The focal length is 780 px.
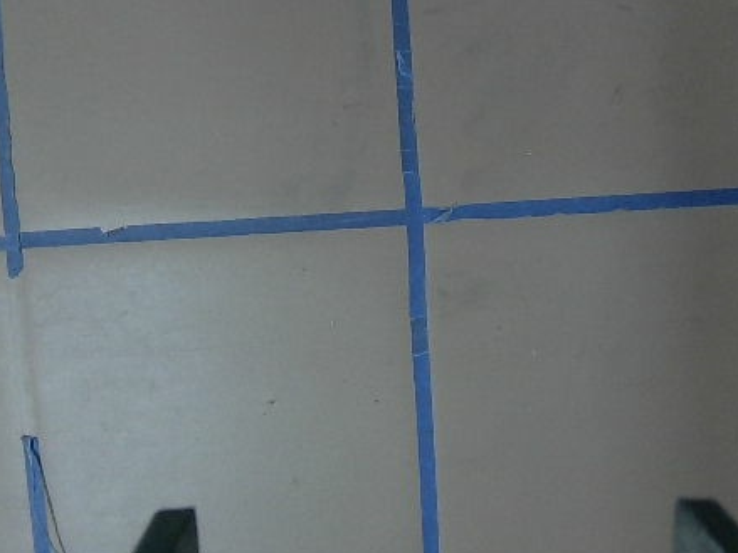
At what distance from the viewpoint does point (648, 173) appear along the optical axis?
460mm

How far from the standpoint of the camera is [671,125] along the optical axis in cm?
45.6

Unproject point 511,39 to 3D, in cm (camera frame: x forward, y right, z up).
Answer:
(45.2, 8.4, 13.9)

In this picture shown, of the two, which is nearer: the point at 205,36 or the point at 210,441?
the point at 205,36

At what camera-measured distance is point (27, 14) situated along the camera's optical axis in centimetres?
45.8

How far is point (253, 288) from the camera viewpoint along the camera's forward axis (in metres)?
0.48

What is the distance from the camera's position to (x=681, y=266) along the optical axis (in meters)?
0.47

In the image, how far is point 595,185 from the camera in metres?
0.46

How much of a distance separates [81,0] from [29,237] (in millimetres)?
146

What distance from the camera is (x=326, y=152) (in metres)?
0.47

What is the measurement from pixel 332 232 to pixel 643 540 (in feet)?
0.89

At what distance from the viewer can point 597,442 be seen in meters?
0.48

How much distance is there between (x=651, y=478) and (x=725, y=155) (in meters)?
0.20

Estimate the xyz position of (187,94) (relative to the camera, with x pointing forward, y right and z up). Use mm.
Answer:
(462, -108, 108)

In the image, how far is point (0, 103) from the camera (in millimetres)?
466

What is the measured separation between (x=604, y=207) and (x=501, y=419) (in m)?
0.14

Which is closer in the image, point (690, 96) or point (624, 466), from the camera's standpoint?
point (690, 96)

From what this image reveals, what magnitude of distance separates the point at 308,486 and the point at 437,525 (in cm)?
8.4

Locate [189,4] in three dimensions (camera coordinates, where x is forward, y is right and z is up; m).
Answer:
(0.455, -0.106, 0.161)

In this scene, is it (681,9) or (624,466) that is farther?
(624,466)

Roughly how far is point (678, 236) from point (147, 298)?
1.058 ft
